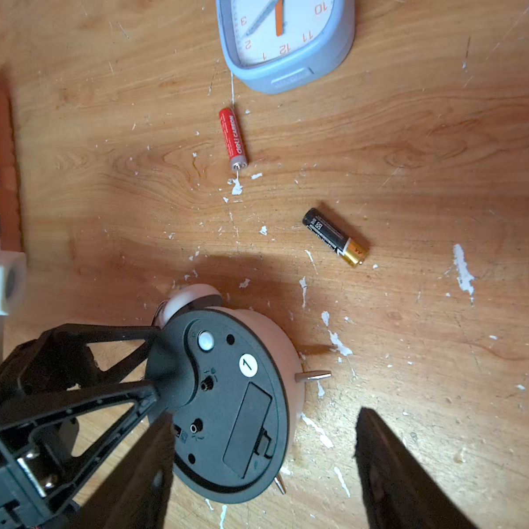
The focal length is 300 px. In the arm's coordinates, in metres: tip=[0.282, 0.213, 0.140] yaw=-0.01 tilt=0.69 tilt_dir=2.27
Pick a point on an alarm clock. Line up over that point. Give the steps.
Alarm clock: at (288, 41)
Where the gripper would land: (356, 343)
Gap right in the picture ≈ -0.037 m
Gap up in the picture ≈ 0.192 m
Picture right, in the arm's axes = (cos(yaw), sin(yaw)) = (cos(-0.01), sin(-0.01)) = (1.000, -0.010)
Picture up, in the arm's axes = (-sin(yaw), cos(yaw)) = (0.010, 1.000)
Move = gap right * picture right + gap up * picture up = -0.037 * (1.000, -0.010) + 0.192 * (0.010, 1.000) = (-0.035, 0.192) m
Goal = tip + move = (0.282, 0.213) + (-0.035, 0.192) = (0.247, 0.405) m
Length of the move = sqrt((-0.035)^2 + 0.192^2) = 0.195 m
Lined up to begin with (within 0.02 m)? 0.195 >= 0.02, so no
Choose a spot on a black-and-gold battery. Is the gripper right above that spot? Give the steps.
Black-and-gold battery: at (349, 250)
Where the gripper would land: (356, 343)
Gap right in the picture ≈ -0.002 m
Gap up in the picture ≈ 0.059 m
Picture right, in the arm's axes = (cos(yaw), sin(yaw)) = (cos(-0.01), sin(-0.01)) = (1.000, -0.010)
Picture up, in the arm's axes = (-sin(yaw), cos(yaw)) = (0.010, 1.000)
Move = gap right * picture right + gap up * picture up = -0.002 * (1.000, -0.010) + 0.059 * (0.010, 1.000) = (-0.001, 0.059) m
Goal = tip + move = (0.282, 0.213) + (-0.001, 0.059) = (0.281, 0.272) m
Length of the move = sqrt((-0.001)^2 + 0.059^2) = 0.059 m
Lined up (within 0.02 m)? 0.059 >= 0.02, so no
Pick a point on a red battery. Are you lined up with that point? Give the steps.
Red battery: at (238, 158)
Where the gripper would land: (356, 343)
Gap right in the picture ≈ -0.090 m
Gap up in the picture ≈ 0.131 m
Picture right, in the arm's axes = (cos(yaw), sin(yaw)) = (cos(-0.01), sin(-0.01)) = (1.000, -0.010)
Picture up, in the arm's axes = (-sin(yaw), cos(yaw)) = (0.010, 1.000)
Move = gap right * picture right + gap up * picture up = -0.090 * (1.000, -0.010) + 0.131 * (0.010, 1.000) = (-0.089, 0.132) m
Goal = tip + move = (0.282, 0.213) + (-0.089, 0.132) = (0.193, 0.345) m
Length of the move = sqrt((-0.089)^2 + 0.132^2) = 0.159 m
Lined up (within 0.02 m)? 0.159 >= 0.02, so no
